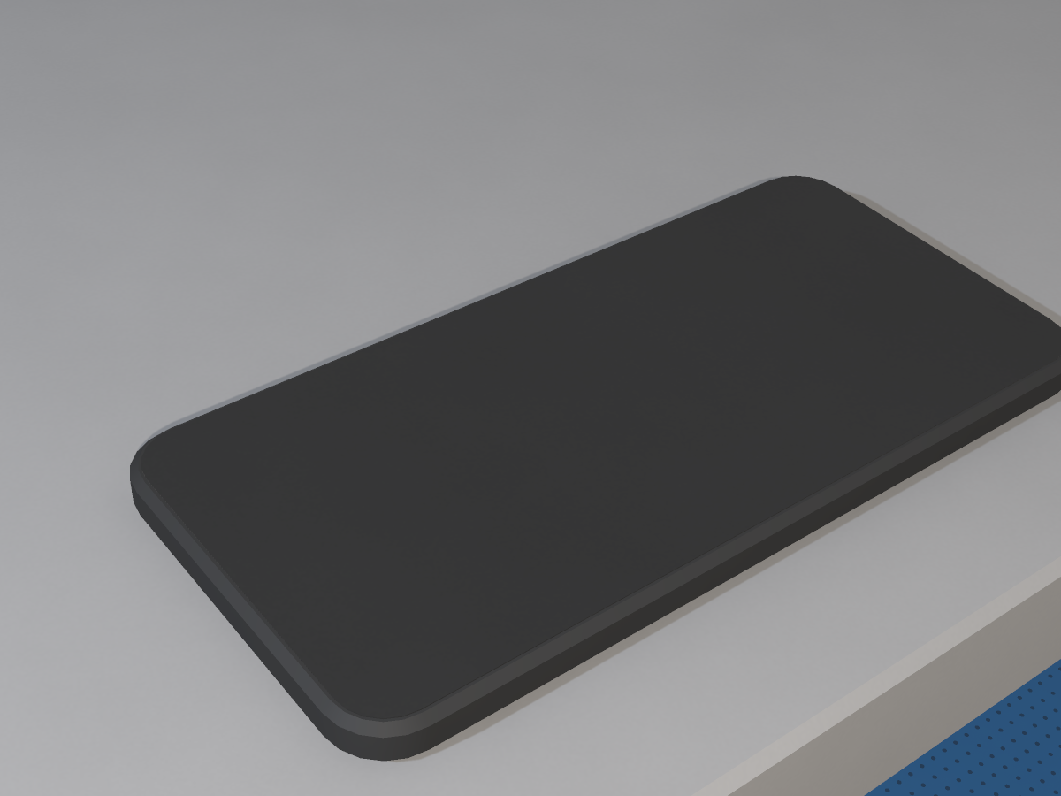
(1) The phone at (581, 455) and the point at (564, 192): distance?
Options: 3.7 inches | 2.6 inches | 1.8 inches | 1.2 inches
Solution: 3.7 inches
(2) The phone at (581, 455) further away than the point at (500, 192)?
Options: Yes | No
Solution: No
(3) Find the depth of the point at (281, 667).
Options: 19.7 inches | 4.4 inches | 2.1 inches | 9.3 inches
Solution: 9.3 inches
